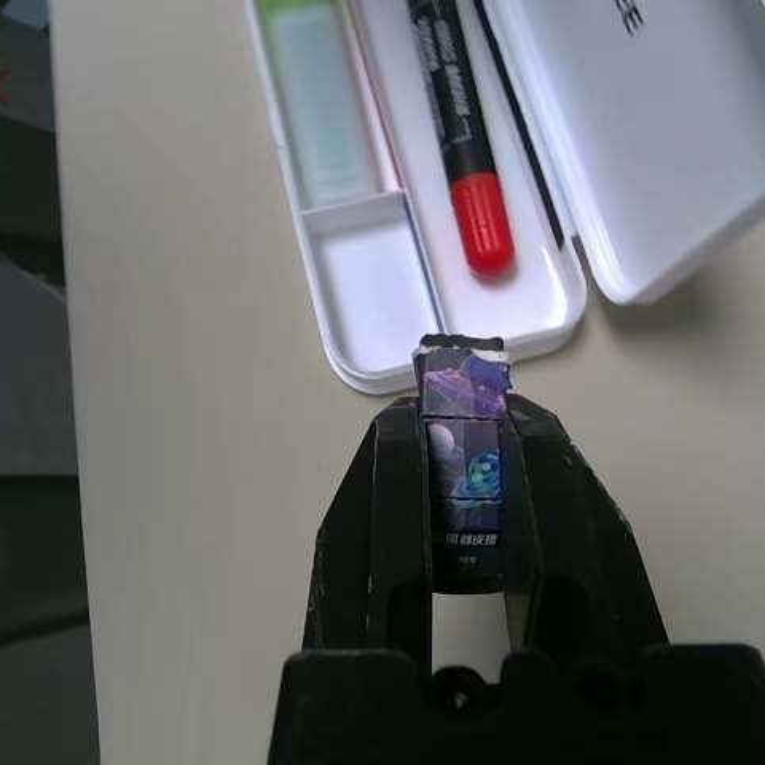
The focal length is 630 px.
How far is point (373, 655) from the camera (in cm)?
6.1
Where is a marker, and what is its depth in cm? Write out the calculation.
Pixel: (477, 198)
Endpoints: (440, 141), (486, 130)
Apparent size = sqrt((486 - 440)^2 + (141 - 130)^2) = 47 px
Actual size ≈ 1.6 cm
Distance from the camera = focal length * actual size / apparent size = 630 * 1.6 / 47 = 21.4 cm
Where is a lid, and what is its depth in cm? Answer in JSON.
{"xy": [686, 115], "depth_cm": 16.1}
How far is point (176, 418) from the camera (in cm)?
20.6
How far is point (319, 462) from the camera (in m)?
0.202
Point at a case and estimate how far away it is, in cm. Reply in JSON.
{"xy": [654, 126], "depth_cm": 17.3}
